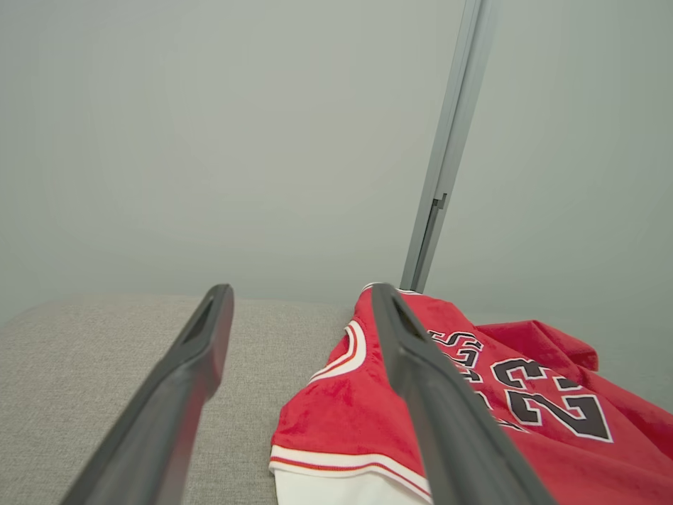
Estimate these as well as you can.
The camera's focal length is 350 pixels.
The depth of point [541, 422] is 0.290 m.
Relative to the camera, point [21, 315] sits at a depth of 0.384 m.
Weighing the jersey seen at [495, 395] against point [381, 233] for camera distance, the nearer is the jersey seen at [495, 395].
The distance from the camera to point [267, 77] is 0.625 m.
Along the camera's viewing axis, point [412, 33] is 0.649 m out.
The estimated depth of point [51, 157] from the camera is 0.593 m.
